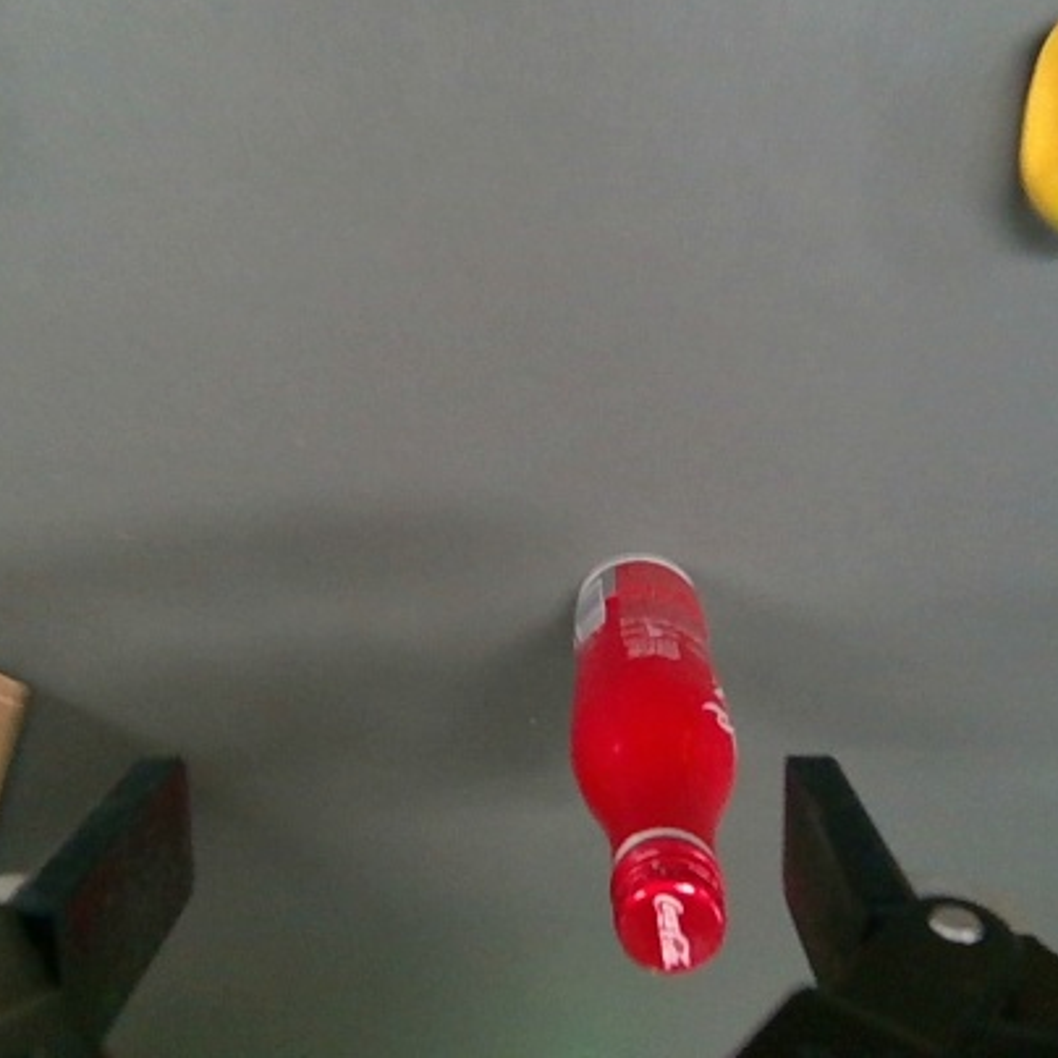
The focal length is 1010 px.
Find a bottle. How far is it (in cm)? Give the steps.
Pixel: (653, 745)
Endpoints: (572, 766), (737, 766)
Apparent size = 737 − 572 = 165 px
Actual size ≈ 4.5 cm
Distance from the camera = focal length × actual size ÷ apparent size = 1010 × 4.5 ÷ 165 = 27.5 cm
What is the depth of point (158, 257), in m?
0.383
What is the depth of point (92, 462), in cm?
40.3
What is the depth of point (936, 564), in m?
0.403
